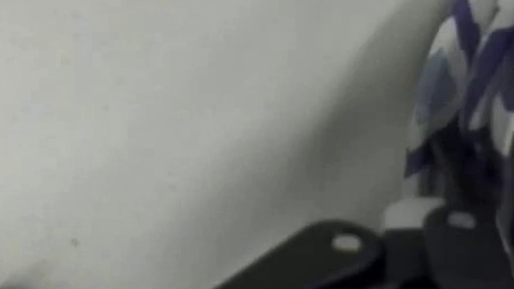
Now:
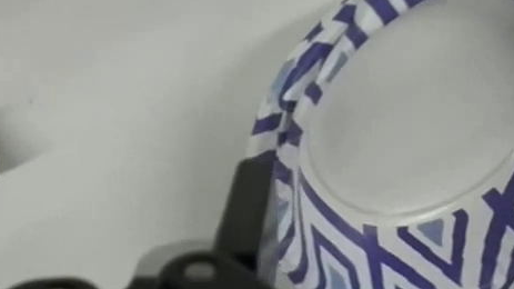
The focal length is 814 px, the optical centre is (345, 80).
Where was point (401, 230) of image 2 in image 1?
out of view
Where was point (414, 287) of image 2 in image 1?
out of view
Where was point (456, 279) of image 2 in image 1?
out of view
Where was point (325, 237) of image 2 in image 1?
out of view
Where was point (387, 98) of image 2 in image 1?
out of view
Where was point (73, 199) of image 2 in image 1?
out of view
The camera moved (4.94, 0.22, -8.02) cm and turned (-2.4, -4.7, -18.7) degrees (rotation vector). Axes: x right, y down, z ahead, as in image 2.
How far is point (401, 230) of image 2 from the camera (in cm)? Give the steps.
In image 1: out of view, so can't triangulate
Depth by eye ~ 32.7 cm
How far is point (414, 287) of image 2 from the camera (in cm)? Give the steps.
In image 1: out of view, so can't triangulate
Depth by eye ~ 31.0 cm
